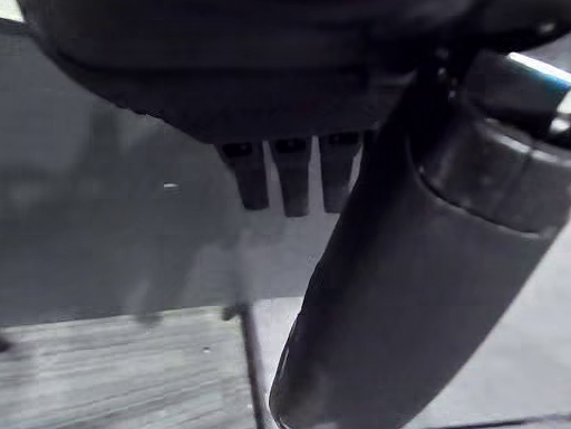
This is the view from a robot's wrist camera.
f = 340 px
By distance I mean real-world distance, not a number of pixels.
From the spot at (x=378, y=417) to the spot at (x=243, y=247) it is 304 mm.
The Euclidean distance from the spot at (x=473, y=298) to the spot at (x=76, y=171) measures 252 mm.
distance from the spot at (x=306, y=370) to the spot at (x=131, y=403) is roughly 749 mm
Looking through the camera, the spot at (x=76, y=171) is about 240 mm away.
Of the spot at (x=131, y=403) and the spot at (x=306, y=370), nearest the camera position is the spot at (x=306, y=370).
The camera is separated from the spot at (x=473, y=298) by 60 mm.
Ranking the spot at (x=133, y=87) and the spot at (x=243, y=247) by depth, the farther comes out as the spot at (x=243, y=247).
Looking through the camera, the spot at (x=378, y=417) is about 80 mm away.
